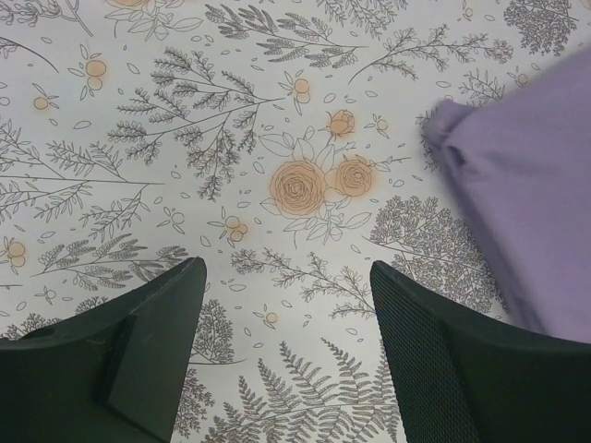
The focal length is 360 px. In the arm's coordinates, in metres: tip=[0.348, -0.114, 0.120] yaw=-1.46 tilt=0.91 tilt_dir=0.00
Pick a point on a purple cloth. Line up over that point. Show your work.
Purple cloth: pixel (513, 156)
Where the gripper would land: (266, 254)
Gap right in the image: about 0.185 m
Gap up in the image: about 0.074 m
Image right, in the arm's axes = (cos(yaw), sin(yaw)) = (cos(-1.46), sin(-1.46)) = (0.111, -0.994)
Image up, in the arm's axes = (-sin(yaw), cos(yaw)) = (0.994, 0.111)
Move = gap right * image right + gap up * image up = 0.185 * (0.111, -0.994) + 0.074 * (0.994, 0.111) = (0.094, -0.176) m
New position = tip + move = (0.348, -0.114) + (0.094, -0.176) = (0.442, -0.290) m
Length of the move = sqrt(0.094^2 + (-0.176)^2) = 0.200 m
Lined up already (within 0.02 m)? 0.200 >= 0.02, so no
